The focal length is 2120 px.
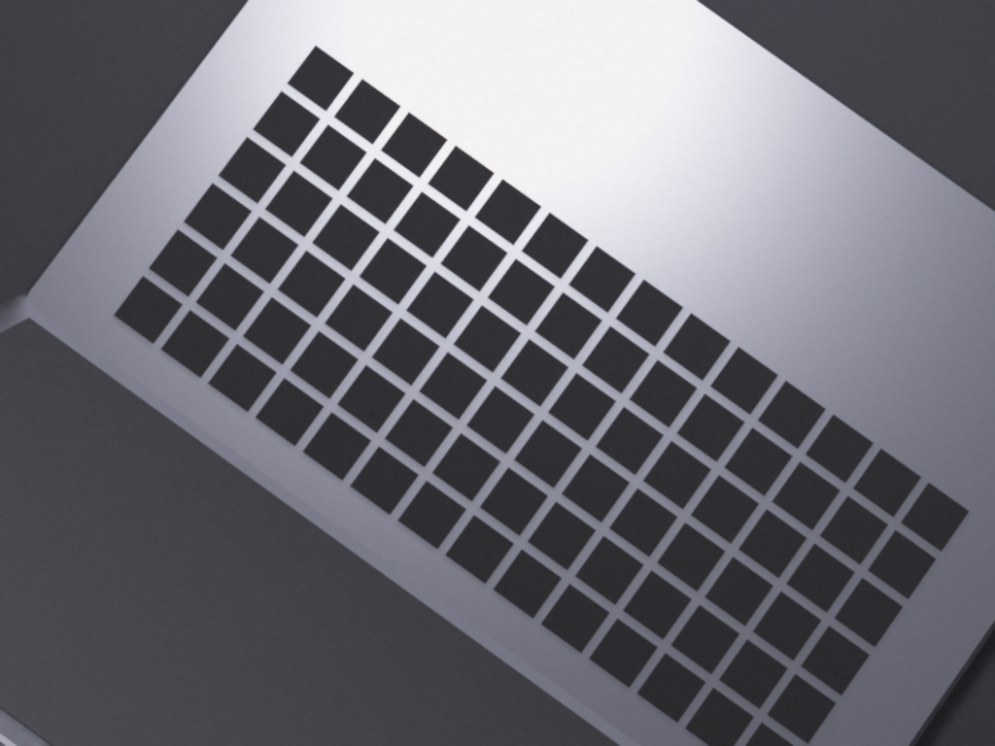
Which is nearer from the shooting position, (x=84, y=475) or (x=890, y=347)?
(x=84, y=475)

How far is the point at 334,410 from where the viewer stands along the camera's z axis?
687 mm

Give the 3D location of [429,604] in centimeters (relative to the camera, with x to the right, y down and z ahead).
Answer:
(-2.2, 7.4, 67.6)

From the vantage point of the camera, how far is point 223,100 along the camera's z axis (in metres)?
0.696

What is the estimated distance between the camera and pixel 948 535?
687 mm

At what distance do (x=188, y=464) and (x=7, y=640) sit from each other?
136mm

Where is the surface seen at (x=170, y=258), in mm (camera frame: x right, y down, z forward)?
(-107, -37, 690)

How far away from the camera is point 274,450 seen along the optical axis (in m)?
0.686

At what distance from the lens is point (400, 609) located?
2.170ft

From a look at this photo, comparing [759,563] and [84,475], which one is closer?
[84,475]

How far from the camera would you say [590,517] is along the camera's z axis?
68.6cm

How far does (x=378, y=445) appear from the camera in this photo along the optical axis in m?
0.687

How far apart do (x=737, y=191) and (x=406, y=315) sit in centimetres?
11.7

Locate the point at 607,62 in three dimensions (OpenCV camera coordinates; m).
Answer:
(0.037, -0.103, 0.701)

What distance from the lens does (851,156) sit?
699 millimetres

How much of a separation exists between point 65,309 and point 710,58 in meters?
0.228

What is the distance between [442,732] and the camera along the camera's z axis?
2.019ft

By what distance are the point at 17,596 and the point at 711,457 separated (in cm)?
24.0

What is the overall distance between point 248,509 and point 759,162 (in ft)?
0.665

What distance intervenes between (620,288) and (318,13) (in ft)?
0.445
